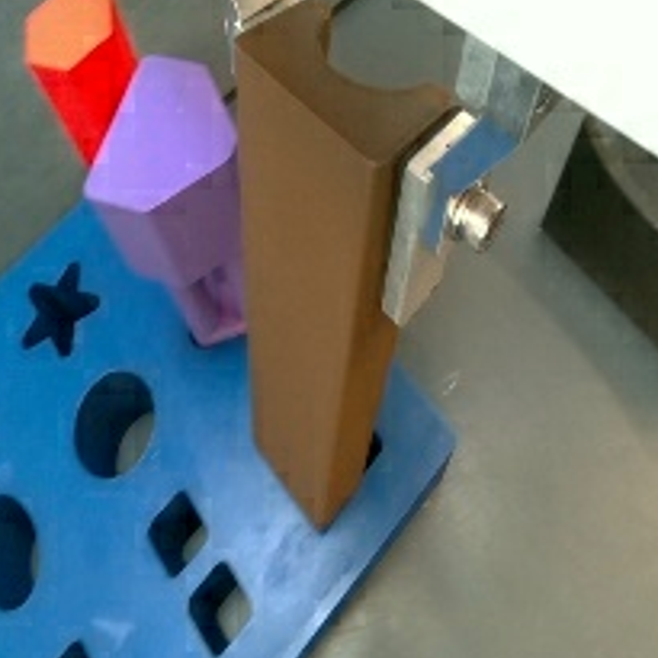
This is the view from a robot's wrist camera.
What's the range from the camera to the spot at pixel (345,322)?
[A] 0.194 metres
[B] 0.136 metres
B

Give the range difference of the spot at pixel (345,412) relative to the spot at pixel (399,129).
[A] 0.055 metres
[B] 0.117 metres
A

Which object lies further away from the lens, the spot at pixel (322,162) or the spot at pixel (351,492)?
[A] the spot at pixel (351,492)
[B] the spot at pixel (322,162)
A

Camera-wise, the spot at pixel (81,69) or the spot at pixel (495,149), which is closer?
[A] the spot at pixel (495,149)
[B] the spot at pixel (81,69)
A

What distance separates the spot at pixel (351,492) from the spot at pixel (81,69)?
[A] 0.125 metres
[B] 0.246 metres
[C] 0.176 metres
C

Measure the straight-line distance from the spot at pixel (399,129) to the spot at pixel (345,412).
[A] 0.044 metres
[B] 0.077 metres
B

